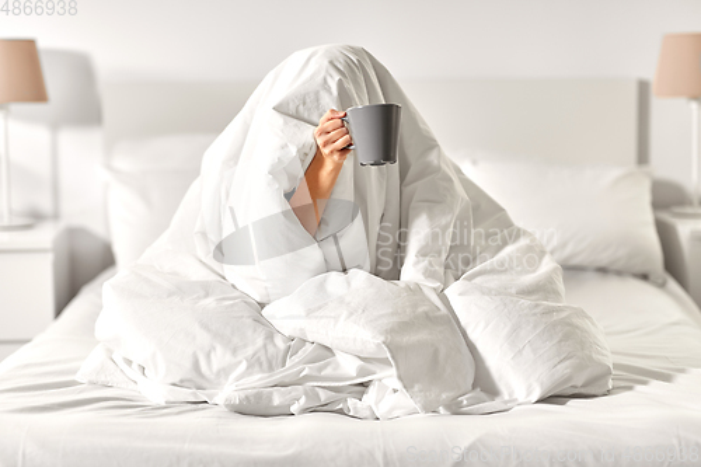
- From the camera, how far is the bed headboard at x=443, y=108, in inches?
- 131.1 in
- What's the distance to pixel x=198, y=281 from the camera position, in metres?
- 2.108 m
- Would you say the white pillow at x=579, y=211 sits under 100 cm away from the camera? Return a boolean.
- False
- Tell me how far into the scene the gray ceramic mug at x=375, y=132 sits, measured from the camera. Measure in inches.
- 71.9 in
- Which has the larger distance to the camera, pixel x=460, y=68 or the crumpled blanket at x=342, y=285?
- Pixel x=460, y=68
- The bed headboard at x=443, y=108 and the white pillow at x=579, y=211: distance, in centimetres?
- 62.2 cm
